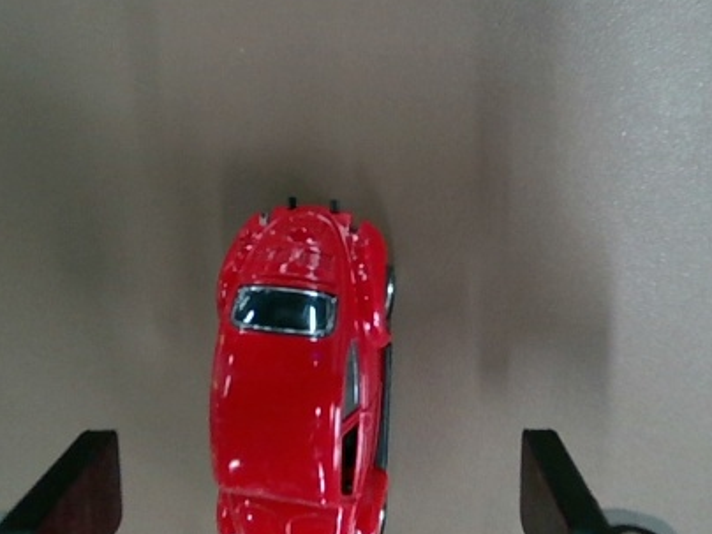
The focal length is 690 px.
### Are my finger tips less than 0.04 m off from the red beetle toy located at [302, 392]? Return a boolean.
True

